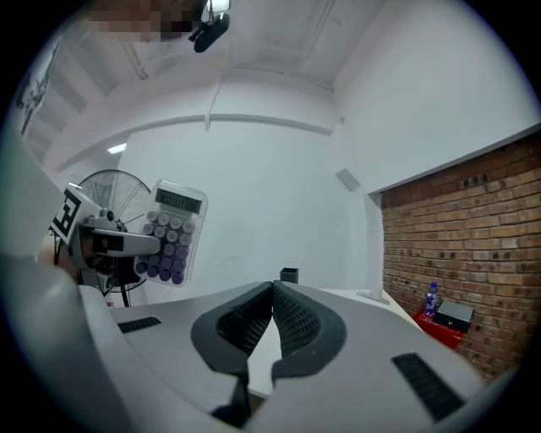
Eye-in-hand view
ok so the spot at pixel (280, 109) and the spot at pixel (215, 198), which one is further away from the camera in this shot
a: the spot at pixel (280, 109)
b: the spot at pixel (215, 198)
a

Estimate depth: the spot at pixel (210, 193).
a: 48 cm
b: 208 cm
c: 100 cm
c

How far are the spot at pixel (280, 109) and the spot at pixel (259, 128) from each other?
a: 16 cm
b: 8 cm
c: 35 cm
c

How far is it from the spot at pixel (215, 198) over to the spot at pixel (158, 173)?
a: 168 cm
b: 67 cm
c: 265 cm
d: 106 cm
b

